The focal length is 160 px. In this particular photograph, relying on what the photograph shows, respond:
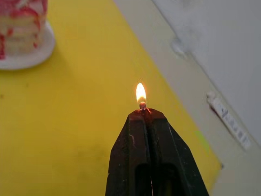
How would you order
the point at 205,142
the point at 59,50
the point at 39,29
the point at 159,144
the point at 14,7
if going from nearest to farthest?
the point at 159,144
the point at 14,7
the point at 39,29
the point at 59,50
the point at 205,142

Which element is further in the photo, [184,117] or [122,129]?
[184,117]

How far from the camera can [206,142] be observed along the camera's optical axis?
32.9 cm

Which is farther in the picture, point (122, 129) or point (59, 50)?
point (59, 50)

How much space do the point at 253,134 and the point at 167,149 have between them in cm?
61.1

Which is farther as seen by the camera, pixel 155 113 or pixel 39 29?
pixel 39 29

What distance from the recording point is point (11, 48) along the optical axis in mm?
163

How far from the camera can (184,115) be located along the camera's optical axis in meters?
0.332

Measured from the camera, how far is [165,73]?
400mm

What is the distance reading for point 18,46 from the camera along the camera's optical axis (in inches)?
6.48

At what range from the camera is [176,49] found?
0.495m

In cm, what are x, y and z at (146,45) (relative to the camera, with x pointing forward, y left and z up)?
(41.3, -4.4, 13.5)

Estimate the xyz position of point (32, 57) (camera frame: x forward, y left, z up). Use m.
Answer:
(0.182, 0.113, 0.047)

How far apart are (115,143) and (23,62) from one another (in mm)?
169

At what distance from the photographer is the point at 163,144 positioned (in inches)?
2.53

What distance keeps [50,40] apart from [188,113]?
0.314 m

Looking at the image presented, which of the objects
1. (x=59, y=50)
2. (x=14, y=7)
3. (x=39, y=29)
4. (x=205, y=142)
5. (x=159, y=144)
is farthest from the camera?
(x=205, y=142)

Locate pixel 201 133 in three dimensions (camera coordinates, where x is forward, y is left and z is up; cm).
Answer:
(36.0, -16.5, -8.4)

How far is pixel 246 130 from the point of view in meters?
0.519

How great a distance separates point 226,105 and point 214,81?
8.8cm

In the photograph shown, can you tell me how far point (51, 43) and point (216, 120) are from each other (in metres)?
0.437

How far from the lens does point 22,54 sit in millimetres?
174

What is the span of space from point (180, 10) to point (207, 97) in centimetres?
32.1
